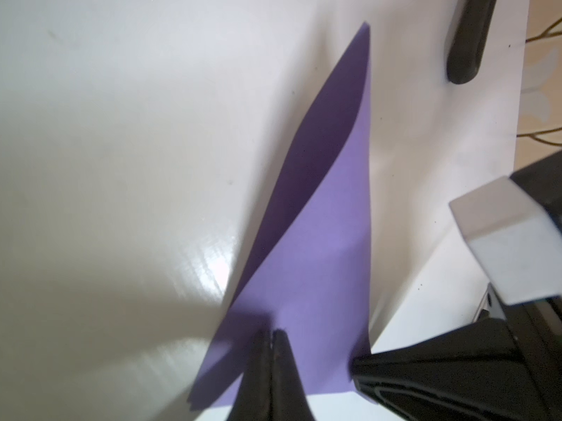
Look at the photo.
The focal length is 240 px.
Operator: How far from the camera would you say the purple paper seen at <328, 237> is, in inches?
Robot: From where the picture was taken, the purple paper seen at <328, 237> is about 4.0 inches away.
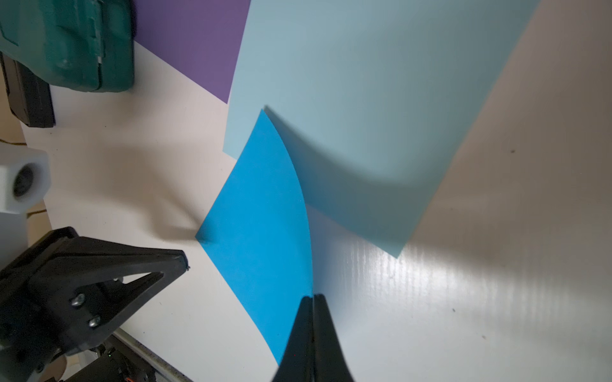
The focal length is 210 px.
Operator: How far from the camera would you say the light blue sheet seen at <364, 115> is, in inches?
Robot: From where the picture was taken, the light blue sheet seen at <364, 115> is about 4.4 inches away.
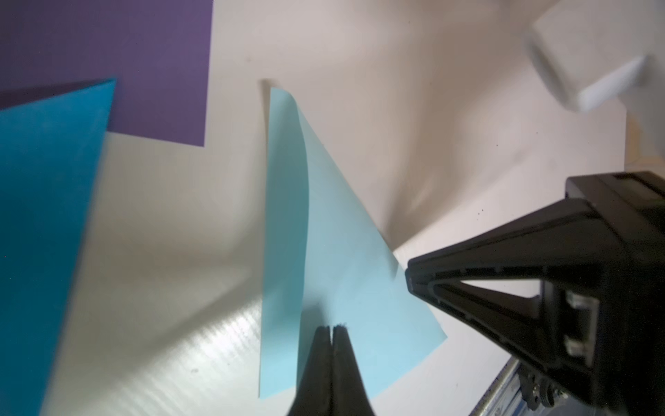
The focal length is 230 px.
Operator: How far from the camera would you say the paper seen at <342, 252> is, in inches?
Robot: From where the picture was taken, the paper seen at <342, 252> is about 5.2 inches away.
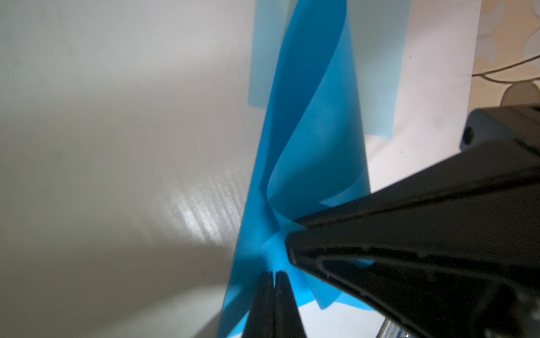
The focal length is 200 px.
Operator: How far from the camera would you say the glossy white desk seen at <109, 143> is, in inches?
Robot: From where the picture was taken, the glossy white desk seen at <109, 143> is about 2.1 inches away.
